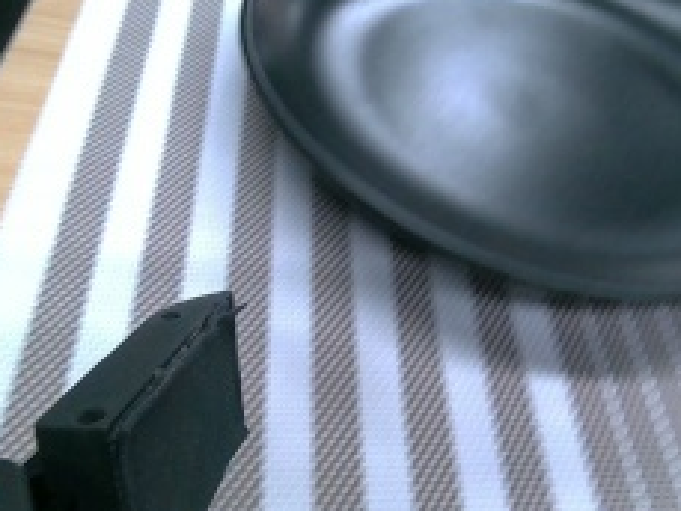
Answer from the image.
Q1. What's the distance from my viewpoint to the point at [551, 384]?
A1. ~16.7 cm

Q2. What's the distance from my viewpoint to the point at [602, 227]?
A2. ~20.1 cm

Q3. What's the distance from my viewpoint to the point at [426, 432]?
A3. ~15.6 cm

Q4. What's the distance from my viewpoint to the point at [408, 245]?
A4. ~19.3 cm

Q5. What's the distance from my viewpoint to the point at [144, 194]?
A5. ~19.6 cm

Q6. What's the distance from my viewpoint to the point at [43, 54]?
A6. ~23.2 cm

